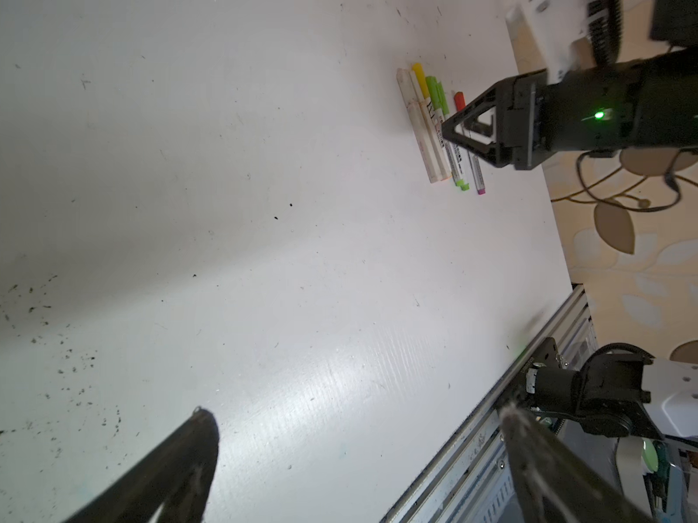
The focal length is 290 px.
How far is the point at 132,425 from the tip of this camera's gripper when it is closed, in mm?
174

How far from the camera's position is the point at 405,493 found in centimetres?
30.2

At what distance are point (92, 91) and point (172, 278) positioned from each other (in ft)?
0.404

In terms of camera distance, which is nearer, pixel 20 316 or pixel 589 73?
pixel 20 316

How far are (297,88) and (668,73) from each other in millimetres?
276

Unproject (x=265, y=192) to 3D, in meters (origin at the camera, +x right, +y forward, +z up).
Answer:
(-0.070, 0.252, 0.055)

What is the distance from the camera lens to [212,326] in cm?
21.9

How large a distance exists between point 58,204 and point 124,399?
0.117 metres

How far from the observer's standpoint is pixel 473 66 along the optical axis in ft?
1.512

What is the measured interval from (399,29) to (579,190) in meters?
0.487

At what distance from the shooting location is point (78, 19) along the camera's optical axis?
0.648ft

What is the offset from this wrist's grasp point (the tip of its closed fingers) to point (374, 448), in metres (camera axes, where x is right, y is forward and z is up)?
(0.022, 0.190, -0.120)

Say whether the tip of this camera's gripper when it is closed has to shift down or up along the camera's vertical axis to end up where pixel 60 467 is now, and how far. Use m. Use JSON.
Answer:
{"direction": "down", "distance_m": 0.057}

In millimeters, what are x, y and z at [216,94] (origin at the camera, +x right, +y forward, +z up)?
(-106, 239, 125)

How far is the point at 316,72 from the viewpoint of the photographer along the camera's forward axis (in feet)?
0.966

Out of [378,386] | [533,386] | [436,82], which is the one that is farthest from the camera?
[533,386]

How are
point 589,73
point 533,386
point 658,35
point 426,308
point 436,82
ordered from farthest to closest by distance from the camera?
point 533,386 > point 436,82 > point 426,308 > point 589,73 > point 658,35

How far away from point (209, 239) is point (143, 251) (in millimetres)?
41

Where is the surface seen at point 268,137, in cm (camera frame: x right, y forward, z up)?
(-6.9, 25.9, 10.2)

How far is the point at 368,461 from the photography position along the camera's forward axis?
278 millimetres

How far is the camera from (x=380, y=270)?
0.311 metres

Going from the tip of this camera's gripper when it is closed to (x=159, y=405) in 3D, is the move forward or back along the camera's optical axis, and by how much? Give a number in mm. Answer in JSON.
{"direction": "forward", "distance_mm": 104}

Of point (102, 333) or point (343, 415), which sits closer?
point (102, 333)

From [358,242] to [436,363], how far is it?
0.168m

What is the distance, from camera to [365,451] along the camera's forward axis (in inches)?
10.92

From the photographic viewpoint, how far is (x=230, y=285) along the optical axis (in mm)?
229

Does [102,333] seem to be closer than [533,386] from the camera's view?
Yes
